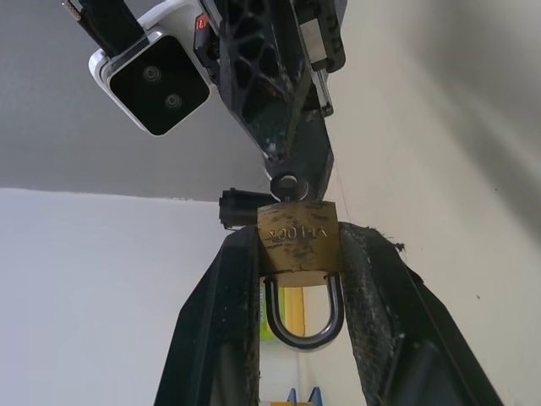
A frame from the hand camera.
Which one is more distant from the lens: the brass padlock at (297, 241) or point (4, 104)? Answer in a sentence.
Of the brass padlock at (297, 241) and point (4, 104), the one with the larger depth is point (4, 104).
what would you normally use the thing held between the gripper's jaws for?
it's normally used to lock things like doors, gates or lockers shut.
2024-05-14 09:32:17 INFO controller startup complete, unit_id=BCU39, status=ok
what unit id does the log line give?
BCU39
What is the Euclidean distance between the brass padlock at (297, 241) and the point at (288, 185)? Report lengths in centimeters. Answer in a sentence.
The distance separating the brass padlock at (297, 241) and the point at (288, 185) is roughly 2.2 cm.
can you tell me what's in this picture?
a black robotic gripper is holding a brass padlock with its shackle pointing down, with pale surfaces, a grey area and a few yellow and blue items in the background.
